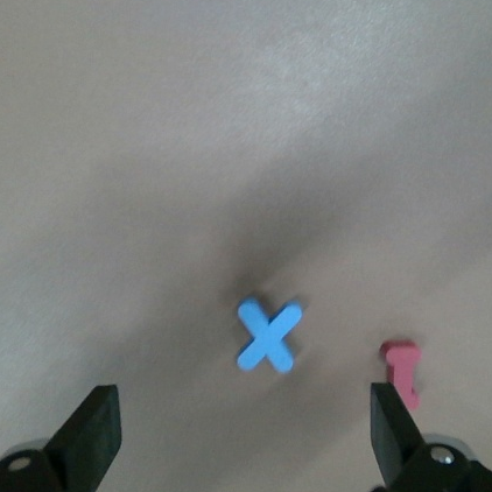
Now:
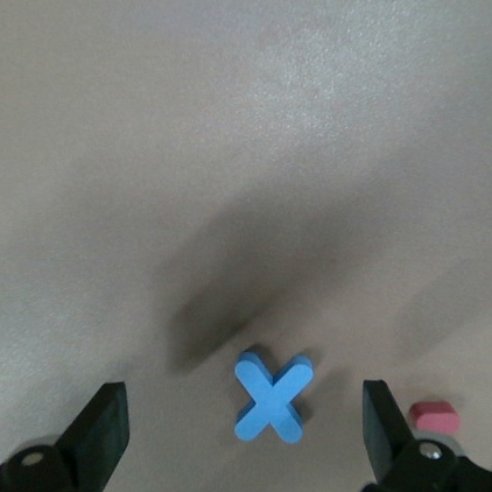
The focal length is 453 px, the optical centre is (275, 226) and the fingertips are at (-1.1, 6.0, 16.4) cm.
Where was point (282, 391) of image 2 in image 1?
[277, 328]
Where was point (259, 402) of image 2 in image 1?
[257, 338]
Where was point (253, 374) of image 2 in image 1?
[253, 315]
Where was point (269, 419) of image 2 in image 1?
[266, 352]
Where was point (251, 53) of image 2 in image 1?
[253, 51]
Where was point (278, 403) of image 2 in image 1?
[273, 339]
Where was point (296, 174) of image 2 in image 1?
[289, 151]
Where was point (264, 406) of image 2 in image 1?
[261, 341]
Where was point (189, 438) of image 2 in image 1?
[198, 370]
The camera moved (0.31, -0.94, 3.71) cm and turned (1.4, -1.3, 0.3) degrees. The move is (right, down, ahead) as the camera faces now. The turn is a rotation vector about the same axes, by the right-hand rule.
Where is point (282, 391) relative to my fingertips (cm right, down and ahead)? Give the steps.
In image 1: (277, 328)
Lens distortion: small
With the camera's turn undone = (277, 328) rotated by (-1.4, 1.3, -0.3) degrees = (288, 340)
Disparity in y = 340 − 391 = -51 px
Pixels from centre = 340 − 226 = 114 px
Depth = (focal length × move down − pixels from centre × move ahead) ÷ disparity = (453 × (-0.94) − 114 × 3.71) ÷ (-51) = (-425.82 − 422.94) ÷ (-51) = -848.76 ÷ (-51) = 16.6 cm
Right of the camera = (x − centre x) × depth ÷ focal length = (282 − 275) × 16.6 ÷ 453 = 0.3 cm
Down from the camera = (y − centre y) × depth ÷ focal length = (391 − 226) × 16.6 ÷ 453 = 6.0 cm
Offset = (right, down, depth) − fingertips = (0.3, 6.0, 16.6) − (-1.1, 6.0, 16.4) = (1.4, 0.0, 0.2) cm
Would closing now pinch that exact spot? yes
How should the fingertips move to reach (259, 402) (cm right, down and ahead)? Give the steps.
In image 1: (257, 338)
Lens distortion: small
With the camera's turn undone = (257, 338) rotated by (-1.4, 1.3, -0.3) degrees = (268, 350)
Disparity in y = 350 − 402 = -52 px
Pixels from centre = 350 − 226 = 124 px
Depth = (focal length × move down − pixels from centre × move ahead) ÷ disparity = (453 × (-0.94) − 124 × 3.71) ÷ (-52) = (-425.82 − 460.04) ÷ (-52) = -885.86 ÷ (-52) = 17.0 cm
Right of the camera = (x − centre x) × depth ÷ focal length = (259 − 275) × 17.0 ÷ 453 = -0.6 cm
Down from the camera = (y − centre y) × depth ÷ focal length = (402 − 226) × 17.0 ÷ 453 = 6.6 cm
Offset = (right, down, depth) − fingertips = (-0.6, 6.6, 17.0) − (-1.1, 6.0, 16.4) = (0.5, 0.6, 0.6) cm
Would closing now pinch that exact spot? maybe
